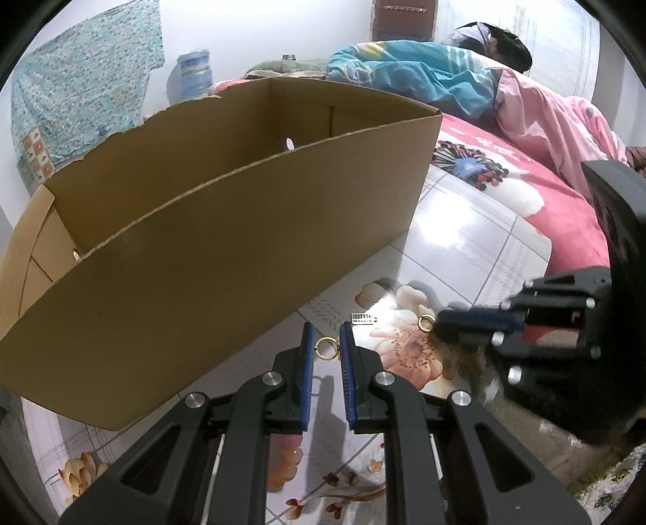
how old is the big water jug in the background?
i can't tell its age from a photo.
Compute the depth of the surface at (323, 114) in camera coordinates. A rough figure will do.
Approximately 22cm.
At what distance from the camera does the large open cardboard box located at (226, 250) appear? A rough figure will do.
Roughly 9cm.
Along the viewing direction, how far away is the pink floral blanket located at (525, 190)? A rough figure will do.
25cm.
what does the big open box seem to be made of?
brown cardboard
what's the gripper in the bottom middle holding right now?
it looks like it has a small gold-coloured ring between its fingertips.
